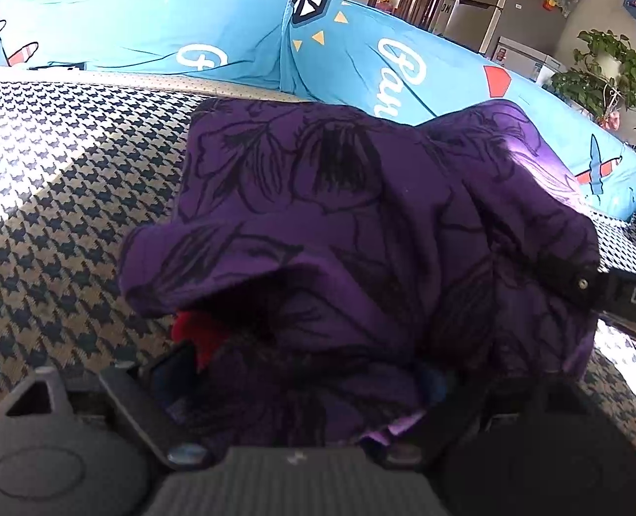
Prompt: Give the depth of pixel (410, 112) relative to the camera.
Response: about 52.4 cm

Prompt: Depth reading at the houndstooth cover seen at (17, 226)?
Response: about 21.1 cm

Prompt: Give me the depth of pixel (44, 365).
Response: about 15.2 cm

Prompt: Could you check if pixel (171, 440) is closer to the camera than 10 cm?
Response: yes

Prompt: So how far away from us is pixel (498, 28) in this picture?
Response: about 181.9 cm

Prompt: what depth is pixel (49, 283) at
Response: about 19.0 cm

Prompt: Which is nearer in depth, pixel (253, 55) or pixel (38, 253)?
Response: pixel (38, 253)

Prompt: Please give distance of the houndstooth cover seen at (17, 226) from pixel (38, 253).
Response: about 4.1 cm

